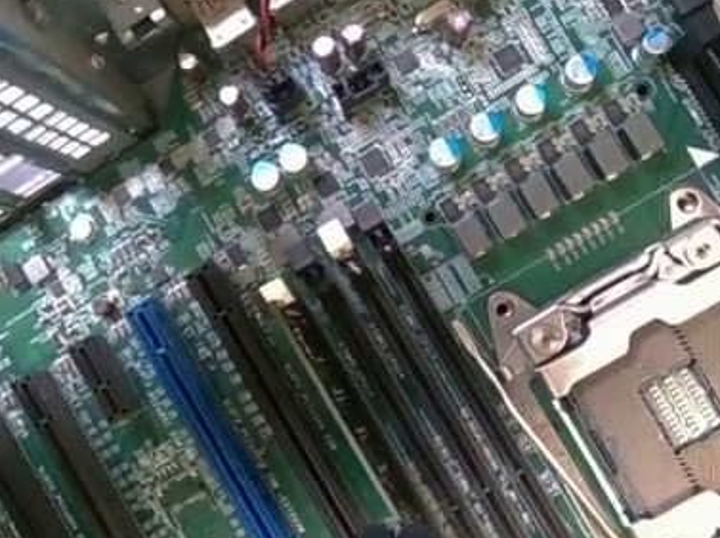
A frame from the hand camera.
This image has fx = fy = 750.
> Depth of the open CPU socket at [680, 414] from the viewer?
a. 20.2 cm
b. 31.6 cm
a
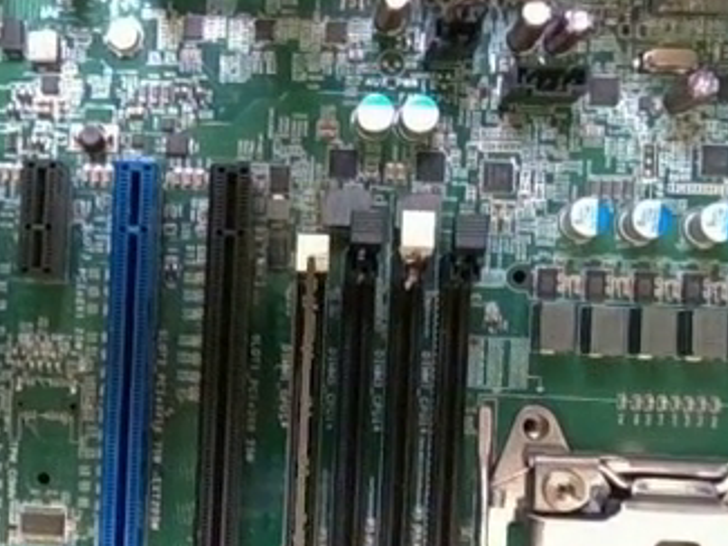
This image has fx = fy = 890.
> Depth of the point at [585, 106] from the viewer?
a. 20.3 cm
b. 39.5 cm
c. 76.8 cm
a
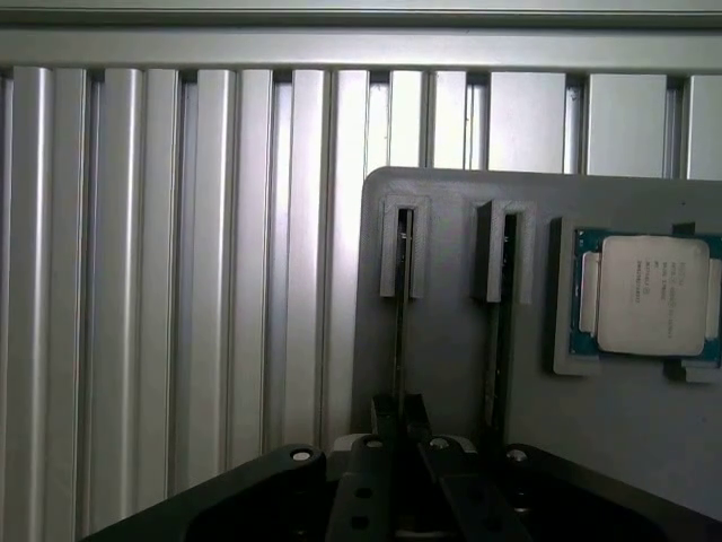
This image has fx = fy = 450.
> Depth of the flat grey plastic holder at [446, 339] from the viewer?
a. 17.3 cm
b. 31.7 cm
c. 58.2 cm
a
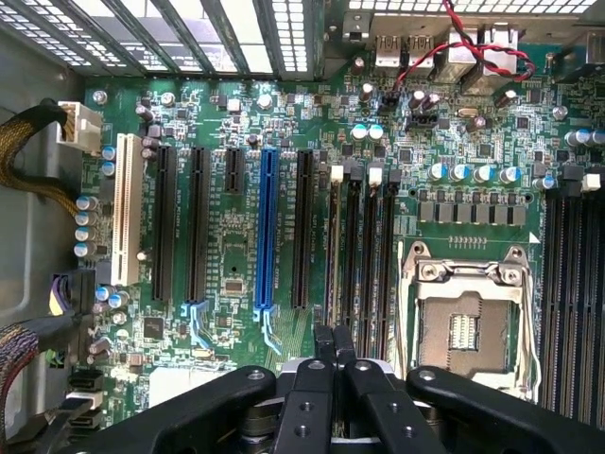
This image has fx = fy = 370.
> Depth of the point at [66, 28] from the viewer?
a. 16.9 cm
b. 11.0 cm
a
